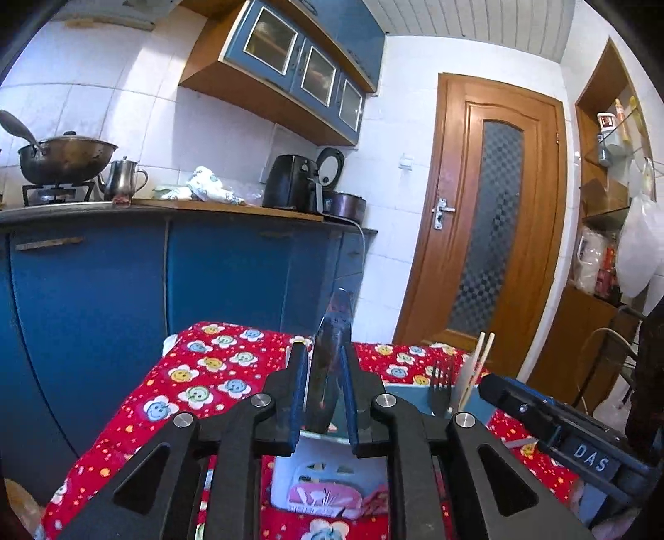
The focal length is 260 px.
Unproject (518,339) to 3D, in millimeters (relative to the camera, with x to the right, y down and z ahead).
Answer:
(1120, 317, 1159)

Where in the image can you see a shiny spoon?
[332, 365]

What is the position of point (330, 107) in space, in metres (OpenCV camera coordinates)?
(0.021, -0.928, 1.116)

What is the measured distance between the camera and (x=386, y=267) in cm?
153.0

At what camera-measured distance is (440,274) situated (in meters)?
1.352

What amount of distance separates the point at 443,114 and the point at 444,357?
1.445m

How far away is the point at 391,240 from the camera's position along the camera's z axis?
4.898 feet

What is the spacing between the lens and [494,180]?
1122mm

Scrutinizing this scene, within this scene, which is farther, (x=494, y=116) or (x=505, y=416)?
(x=494, y=116)

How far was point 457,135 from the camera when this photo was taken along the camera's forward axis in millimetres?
1164

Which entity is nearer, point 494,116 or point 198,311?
point 198,311

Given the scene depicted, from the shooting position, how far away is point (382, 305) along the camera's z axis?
62.03 inches

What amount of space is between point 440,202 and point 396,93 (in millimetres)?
814

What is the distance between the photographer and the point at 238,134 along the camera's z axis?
3.484 ft

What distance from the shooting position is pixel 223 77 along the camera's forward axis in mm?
680

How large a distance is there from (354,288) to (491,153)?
1.174 m

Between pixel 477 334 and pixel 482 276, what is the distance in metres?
0.340

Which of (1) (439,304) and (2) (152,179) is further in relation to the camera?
(1) (439,304)
